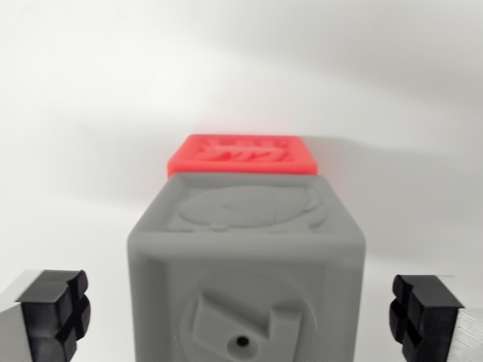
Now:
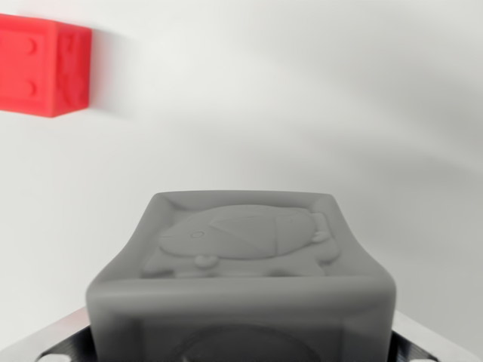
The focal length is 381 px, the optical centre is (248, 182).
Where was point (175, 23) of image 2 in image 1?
[419, 110]
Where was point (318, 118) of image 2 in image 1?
out of view
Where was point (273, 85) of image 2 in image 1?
out of view
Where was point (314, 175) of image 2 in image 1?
out of view
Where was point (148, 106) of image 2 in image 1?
[379, 223]
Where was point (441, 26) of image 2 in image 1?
out of view
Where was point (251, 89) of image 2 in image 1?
out of view
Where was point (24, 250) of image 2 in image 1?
out of view
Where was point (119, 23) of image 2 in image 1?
[339, 121]
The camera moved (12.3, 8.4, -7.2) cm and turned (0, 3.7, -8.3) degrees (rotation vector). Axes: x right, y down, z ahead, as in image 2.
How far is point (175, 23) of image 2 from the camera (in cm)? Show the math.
Match in image 1: (419, 110)
Lens distortion: small
Corrected for the turn = (419, 110) rotated by (0, -3.7, 8.3) degrees = (399, 135)
Parallax in x = 399 - 175 = 224 px
Pixels from centre = 399 - 248 = 151 px
Depth = (focal length · move right - pixels from centre · move ahead) / parallax = (381 · 12.3 - 151 · (-7.2)) / 224 = (4686.3 - (-1087.2)) / 224 = 5773.5 / 224 = 25.8 cm
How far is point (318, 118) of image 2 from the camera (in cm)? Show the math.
Match in image 1: out of view, so can't triangulate
Depth ≈ 27.6 cm
